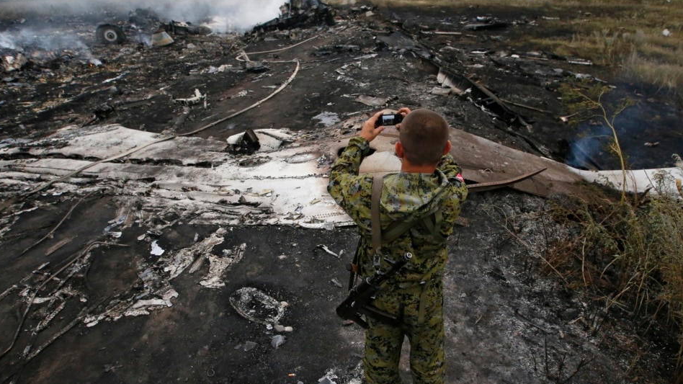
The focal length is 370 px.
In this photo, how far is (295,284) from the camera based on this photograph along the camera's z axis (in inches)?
128

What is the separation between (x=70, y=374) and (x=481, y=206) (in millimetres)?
3779

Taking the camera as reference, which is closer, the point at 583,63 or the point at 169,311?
the point at 169,311

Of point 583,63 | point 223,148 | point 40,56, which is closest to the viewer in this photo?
point 223,148

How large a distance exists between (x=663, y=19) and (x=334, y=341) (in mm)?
23059

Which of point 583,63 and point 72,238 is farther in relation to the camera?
point 583,63

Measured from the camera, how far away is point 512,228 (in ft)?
12.0

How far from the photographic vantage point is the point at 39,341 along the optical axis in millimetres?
2861

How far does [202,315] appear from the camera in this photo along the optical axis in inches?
118

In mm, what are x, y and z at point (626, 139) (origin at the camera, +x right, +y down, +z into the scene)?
(5436, -1007, 6754)

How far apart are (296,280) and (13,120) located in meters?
8.32

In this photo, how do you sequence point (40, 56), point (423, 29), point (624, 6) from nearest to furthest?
point (40, 56)
point (423, 29)
point (624, 6)

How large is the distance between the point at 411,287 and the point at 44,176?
5.61m

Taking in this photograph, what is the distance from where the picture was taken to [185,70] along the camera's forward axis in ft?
36.8

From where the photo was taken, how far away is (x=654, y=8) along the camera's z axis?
65.6ft

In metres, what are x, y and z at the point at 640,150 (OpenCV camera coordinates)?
(5.37, -0.74, 6.35)

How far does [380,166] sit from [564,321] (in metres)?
1.90

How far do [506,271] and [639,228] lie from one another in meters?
1.10

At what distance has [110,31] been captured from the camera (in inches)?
616

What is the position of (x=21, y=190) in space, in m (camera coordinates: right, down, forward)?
(-4.14, -0.03, 4.92)

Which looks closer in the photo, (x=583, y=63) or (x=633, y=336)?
(x=633, y=336)

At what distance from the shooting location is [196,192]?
4560mm

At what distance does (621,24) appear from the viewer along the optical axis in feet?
52.4
